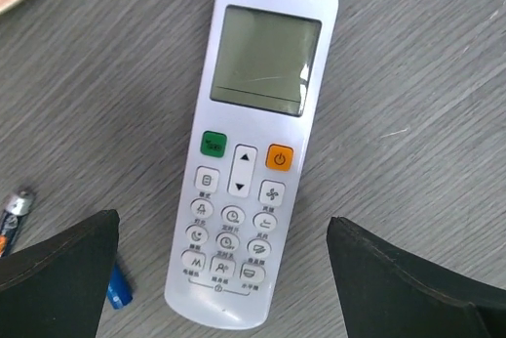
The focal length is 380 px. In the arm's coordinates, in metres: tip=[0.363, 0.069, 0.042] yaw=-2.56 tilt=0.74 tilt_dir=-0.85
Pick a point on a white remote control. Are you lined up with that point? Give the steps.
White remote control: at (273, 18)
Spot straight below the gripper: (222, 222)
Gap right in the image ≈ 0.018 m
Gap up in the image ≈ 0.078 m
Image right, in the arm's axes = (cos(yaw), sin(yaw)) = (cos(-2.56), sin(-2.56)) = (-0.836, -0.549)
Image up, in the arm's axes = (-sin(yaw), cos(yaw)) = (0.549, -0.836)
Move = gap right · image right + gap up · image up = 0.018 · (-0.836, -0.549) + 0.078 · (0.549, -0.836) = (0.028, -0.075) m
Target = tip + move = (0.363, 0.069) + (0.028, -0.075) = (0.391, -0.006) m
Distance to move = √(0.028² + (-0.075)²) = 0.080 m
Lined up (within 0.02 m)? 0.080 ≥ 0.02, so no
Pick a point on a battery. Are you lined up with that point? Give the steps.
Battery: at (19, 202)
Spot straight below the gripper: (222, 222)
Gap right in the image ≈ -0.096 m
Gap up in the image ≈ 0.002 m
Image right, in the arm's axes = (cos(yaw), sin(yaw)) = (cos(-2.56), sin(-2.56)) = (-0.836, -0.549)
Image up, in the arm's axes = (-sin(yaw), cos(yaw)) = (0.549, -0.836)
Move = gap right · image right + gap up · image up = -0.096 · (-0.836, -0.549) + 0.002 · (0.549, -0.836) = (0.081, 0.051) m
Target = tip + move = (0.363, 0.069) + (0.081, 0.051) = (0.444, 0.120) m
Distance to move = √(0.081² + 0.051²) = 0.096 m
Lined up (within 0.02 m)? 0.096 ≥ 0.02, so no
